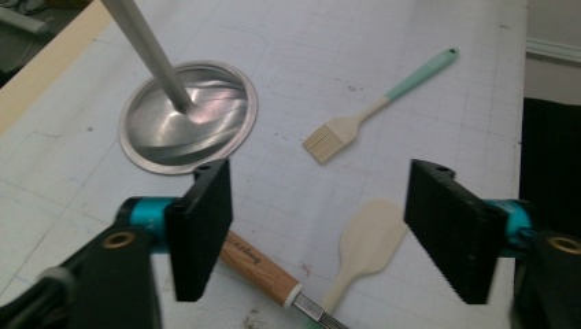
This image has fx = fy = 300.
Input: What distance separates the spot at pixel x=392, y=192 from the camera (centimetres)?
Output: I'd say 25.8 centimetres.
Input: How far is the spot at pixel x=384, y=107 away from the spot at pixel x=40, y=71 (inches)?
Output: ~16.5 inches
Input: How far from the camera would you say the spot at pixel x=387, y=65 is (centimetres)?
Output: 32.6 centimetres or so.
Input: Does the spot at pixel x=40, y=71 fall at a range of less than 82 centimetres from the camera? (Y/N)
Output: Y
